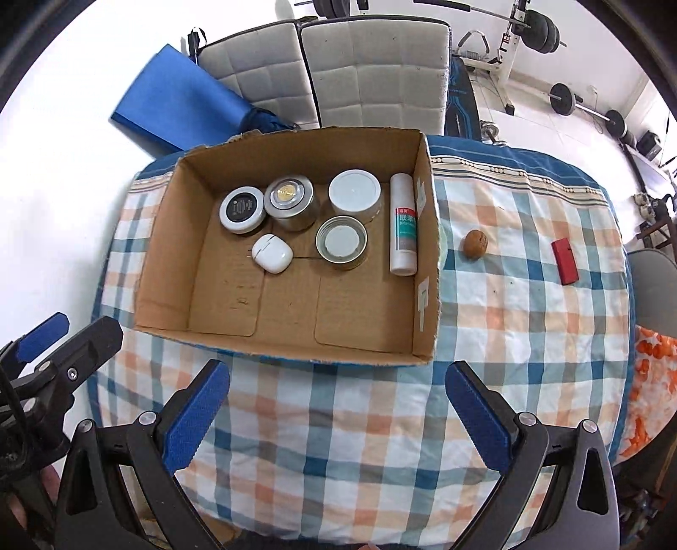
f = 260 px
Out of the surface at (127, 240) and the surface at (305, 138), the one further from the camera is the surface at (127, 240).
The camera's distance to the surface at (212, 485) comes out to 0.302 m.
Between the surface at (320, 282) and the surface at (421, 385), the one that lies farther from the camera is the surface at (320, 282).
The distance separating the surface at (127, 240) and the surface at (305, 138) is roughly 0.467 m.
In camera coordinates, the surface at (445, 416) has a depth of 0.289 m.
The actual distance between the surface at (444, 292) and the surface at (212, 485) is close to 0.484 m.
